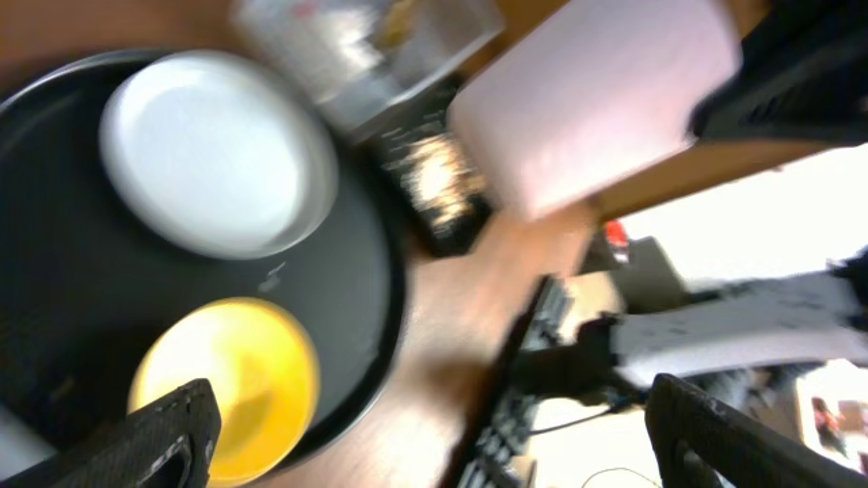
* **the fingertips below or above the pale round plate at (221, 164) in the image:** below
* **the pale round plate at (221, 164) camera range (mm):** 391
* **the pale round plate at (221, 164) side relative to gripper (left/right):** left
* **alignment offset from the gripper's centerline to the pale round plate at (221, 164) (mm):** left: 190; down: 36
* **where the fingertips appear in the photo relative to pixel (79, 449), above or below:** above
